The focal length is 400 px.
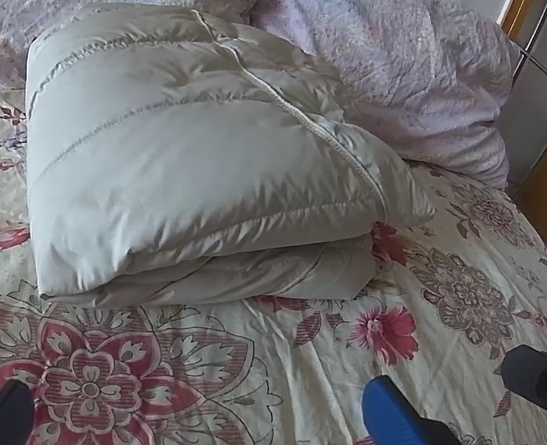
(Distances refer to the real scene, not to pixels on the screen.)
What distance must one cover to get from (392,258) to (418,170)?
266 millimetres

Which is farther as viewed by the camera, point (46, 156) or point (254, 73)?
point (254, 73)

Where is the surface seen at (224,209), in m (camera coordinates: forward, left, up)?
(0.199, 0.025, 0.007)

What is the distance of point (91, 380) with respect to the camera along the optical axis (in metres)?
0.188

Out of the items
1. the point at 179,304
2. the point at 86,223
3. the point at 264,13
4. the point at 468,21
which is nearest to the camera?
the point at 86,223

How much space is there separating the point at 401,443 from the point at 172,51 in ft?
0.928

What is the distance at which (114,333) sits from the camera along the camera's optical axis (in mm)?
216

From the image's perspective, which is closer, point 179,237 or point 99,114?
point 179,237

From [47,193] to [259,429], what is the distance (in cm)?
18.3

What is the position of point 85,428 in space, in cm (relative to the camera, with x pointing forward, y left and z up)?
(16.6, 9.4, -10.6)

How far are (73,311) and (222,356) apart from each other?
9.8 cm

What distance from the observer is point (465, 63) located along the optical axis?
0.600 metres

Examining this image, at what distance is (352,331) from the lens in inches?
11.34

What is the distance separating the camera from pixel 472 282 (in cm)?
41.5

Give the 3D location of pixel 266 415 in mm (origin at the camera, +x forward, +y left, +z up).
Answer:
(210, 1, -111)

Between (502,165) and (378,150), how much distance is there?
0.556 m

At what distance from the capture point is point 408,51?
536mm

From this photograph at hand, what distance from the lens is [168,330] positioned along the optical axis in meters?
0.232

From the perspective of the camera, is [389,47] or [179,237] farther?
[389,47]

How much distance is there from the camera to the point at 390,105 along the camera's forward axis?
573 mm

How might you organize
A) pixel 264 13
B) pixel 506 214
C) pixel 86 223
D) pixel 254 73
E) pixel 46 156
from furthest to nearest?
pixel 506 214, pixel 264 13, pixel 254 73, pixel 46 156, pixel 86 223

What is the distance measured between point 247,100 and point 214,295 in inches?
5.28

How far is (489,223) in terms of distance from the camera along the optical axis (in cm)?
57.2
